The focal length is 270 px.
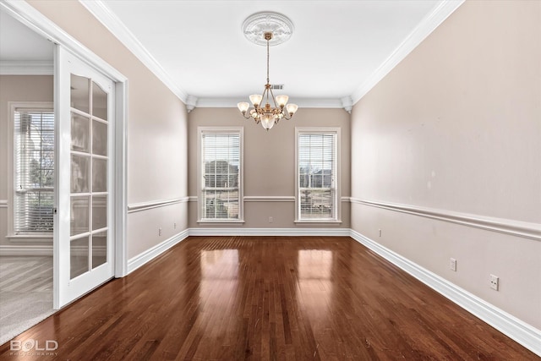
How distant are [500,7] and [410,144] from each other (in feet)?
5.54

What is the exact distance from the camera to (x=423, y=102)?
335 cm

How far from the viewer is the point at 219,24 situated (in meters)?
3.32

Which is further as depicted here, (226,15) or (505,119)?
(226,15)

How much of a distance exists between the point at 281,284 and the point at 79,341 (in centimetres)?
192

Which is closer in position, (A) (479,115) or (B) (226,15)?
(A) (479,115)

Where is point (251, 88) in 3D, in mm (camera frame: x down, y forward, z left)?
(-1866, 5539, 385)

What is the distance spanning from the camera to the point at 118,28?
3.28 meters

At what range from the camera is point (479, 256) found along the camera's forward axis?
2.45 m

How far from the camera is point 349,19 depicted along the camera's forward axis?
3.22 meters

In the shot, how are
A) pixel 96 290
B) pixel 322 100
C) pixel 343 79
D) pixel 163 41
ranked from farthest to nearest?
pixel 322 100 > pixel 343 79 > pixel 163 41 > pixel 96 290

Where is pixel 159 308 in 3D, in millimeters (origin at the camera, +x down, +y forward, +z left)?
(1189, 2549, 1036)

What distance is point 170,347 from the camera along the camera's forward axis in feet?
6.33

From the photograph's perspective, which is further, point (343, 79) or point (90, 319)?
point (343, 79)

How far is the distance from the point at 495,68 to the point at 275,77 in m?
3.34

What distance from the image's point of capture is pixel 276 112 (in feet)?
13.0

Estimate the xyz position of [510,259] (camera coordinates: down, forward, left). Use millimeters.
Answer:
(616, 2145, -1879)

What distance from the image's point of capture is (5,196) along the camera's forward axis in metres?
4.31

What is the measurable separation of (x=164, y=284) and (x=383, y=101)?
4.21 m

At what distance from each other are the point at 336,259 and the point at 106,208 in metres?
3.27

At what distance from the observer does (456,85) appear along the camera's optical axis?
2.76 meters

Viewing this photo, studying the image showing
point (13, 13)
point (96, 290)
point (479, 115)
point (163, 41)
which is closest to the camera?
point (13, 13)

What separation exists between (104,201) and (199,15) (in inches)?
95.7
